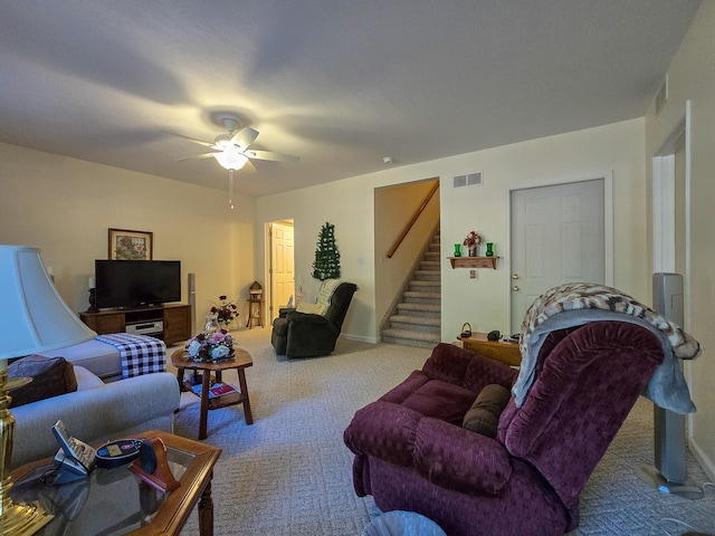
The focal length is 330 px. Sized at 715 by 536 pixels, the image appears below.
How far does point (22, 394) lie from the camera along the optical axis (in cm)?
138

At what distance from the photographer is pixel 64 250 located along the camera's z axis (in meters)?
4.08

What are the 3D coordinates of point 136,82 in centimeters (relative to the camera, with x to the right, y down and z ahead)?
(-163, -137, 240)

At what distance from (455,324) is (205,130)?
3.63 metres

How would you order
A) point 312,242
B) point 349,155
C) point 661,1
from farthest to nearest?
point 312,242 > point 349,155 > point 661,1

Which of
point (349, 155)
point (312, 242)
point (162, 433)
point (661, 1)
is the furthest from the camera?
point (312, 242)

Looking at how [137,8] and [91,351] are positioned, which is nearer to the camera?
[137,8]

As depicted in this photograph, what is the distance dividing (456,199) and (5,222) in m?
5.27

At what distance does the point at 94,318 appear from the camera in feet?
13.0

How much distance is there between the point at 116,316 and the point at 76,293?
2.11 ft

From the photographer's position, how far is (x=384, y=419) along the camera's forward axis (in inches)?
51.0

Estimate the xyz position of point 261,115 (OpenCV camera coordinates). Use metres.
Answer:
(-0.87, -1.40, 2.98)

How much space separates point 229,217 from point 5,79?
144 inches

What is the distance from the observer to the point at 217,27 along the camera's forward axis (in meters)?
1.89

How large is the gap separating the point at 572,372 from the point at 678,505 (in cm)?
135

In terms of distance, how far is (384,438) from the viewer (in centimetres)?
125

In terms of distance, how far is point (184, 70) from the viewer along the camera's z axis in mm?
2277

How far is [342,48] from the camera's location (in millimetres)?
2084

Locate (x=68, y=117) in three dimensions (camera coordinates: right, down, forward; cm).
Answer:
(-264, -137, 297)

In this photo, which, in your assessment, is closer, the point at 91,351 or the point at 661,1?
the point at 661,1

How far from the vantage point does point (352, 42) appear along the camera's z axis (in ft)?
6.68

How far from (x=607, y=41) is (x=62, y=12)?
3196mm

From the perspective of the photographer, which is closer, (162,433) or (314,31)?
(162,433)
